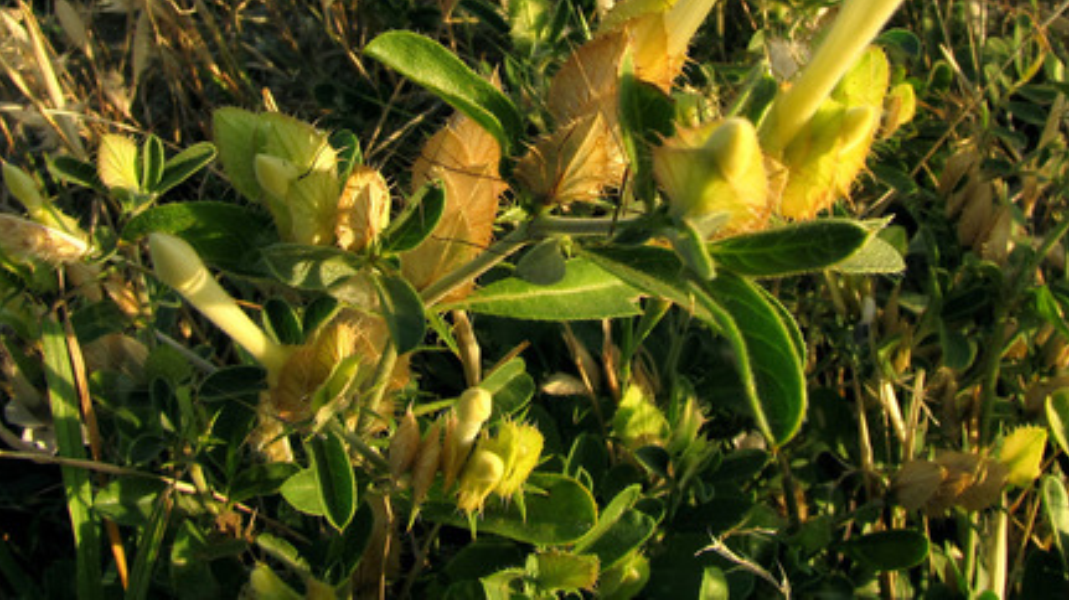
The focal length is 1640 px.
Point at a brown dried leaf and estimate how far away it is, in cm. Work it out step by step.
Pixel: (465, 199)
Edges: (427, 286), (474, 122)
Size in the image = sqrt((474 - 427)**2 + (286 - 122)**2) = 171 px
Actual size ~ 2.8 cm
Distance = focal length * actual size / size in the image = 1640 * 2.8 / 171 = 26.9 cm
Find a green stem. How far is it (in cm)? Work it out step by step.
Pixel: (517, 244)
Edges: (422, 291), (626, 216)
Size in the image = sqrt((626 - 422)**2 + (291 - 216)**2) = 217 px
Actual size ~ 3.4 cm
Distance = focal length * actual size / size in the image = 1640 * 3.4 / 217 = 25.7 cm
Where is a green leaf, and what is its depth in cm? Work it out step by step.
Pixel: (737, 326)
Edges: (591, 249), (807, 400)
Size in the image = sqrt((807 - 591)**2 + (400 - 249)**2) = 264 px
Actual size ~ 3.8 cm
Distance = focal length * actual size / size in the image = 1640 * 3.8 / 264 = 23.6 cm
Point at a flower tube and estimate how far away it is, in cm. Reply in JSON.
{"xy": [866, 3], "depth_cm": 22.4}
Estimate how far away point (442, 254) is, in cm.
26.7
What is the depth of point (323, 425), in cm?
27.3
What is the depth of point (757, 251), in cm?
23.7
